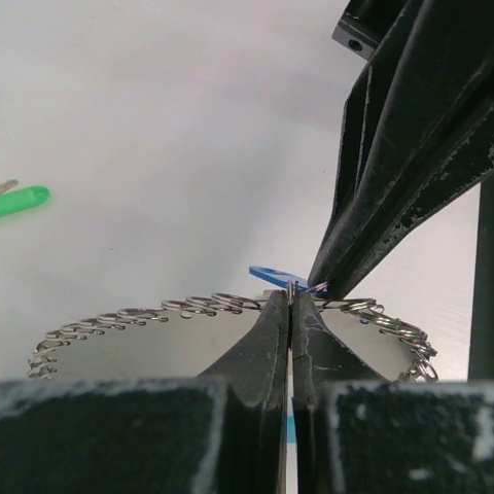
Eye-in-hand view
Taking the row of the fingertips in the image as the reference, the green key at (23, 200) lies above it.
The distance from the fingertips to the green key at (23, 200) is 273mm.
